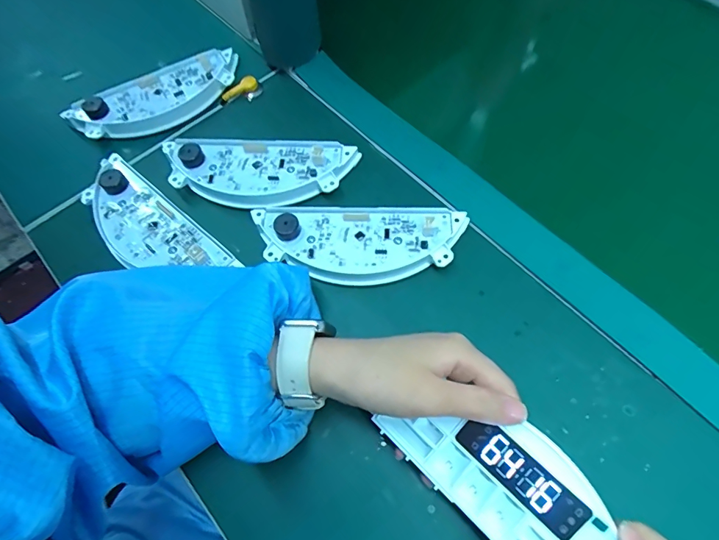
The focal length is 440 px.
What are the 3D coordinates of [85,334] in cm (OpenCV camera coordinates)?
(-17.7, 4.2, 28.7)

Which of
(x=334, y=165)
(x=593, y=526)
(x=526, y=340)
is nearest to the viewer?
(x=593, y=526)

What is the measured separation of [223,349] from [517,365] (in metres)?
0.21

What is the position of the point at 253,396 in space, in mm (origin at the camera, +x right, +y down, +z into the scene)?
(-59, 70, 245)

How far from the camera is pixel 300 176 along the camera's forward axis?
39.9 cm

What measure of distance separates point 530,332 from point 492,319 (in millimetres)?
30

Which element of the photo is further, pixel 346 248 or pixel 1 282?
pixel 1 282

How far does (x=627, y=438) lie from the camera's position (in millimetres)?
312

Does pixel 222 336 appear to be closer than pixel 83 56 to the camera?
Yes

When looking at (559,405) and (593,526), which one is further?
(559,405)

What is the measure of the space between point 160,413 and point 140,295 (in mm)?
87

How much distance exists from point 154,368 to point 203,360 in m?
0.04

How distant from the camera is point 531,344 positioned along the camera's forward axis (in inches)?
13.43

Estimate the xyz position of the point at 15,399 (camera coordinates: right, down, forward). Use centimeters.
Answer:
(-19.2, 7.2, 24.7)

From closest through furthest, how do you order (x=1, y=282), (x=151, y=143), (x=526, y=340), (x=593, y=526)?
(x=593, y=526) → (x=526, y=340) → (x=151, y=143) → (x=1, y=282)

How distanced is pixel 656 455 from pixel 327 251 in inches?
10.99

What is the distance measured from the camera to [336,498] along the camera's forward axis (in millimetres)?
304

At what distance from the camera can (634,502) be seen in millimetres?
291

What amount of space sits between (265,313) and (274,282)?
32mm

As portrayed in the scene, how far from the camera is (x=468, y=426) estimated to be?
0.847ft

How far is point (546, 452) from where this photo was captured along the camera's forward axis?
0.789 feet

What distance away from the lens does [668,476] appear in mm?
299

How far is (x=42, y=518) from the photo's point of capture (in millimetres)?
220
